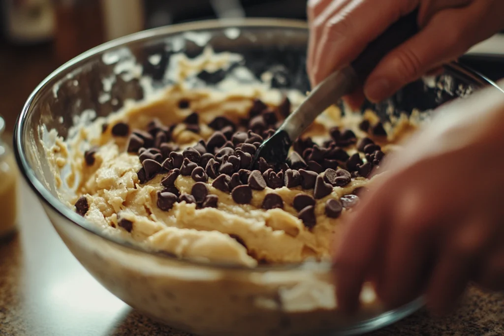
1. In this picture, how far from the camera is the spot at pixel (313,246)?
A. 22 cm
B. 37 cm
B
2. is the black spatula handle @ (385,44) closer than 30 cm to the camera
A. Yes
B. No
B
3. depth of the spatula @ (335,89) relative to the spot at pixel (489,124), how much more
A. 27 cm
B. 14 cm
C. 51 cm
B
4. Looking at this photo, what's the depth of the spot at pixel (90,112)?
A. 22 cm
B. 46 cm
B
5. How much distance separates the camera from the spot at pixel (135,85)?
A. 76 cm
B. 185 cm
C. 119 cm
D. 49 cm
D
